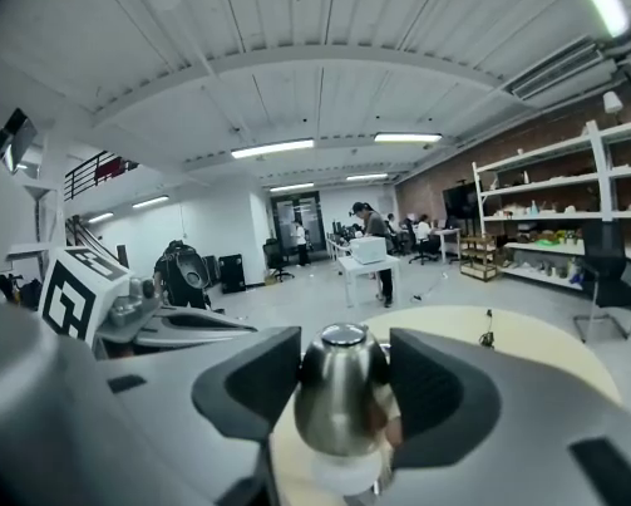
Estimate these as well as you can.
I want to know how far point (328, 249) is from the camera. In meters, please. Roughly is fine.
5.5 m
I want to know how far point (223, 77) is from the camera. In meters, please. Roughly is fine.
1.2 m
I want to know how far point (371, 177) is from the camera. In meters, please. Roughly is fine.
4.8 m
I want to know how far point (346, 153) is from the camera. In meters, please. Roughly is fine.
3.8 m
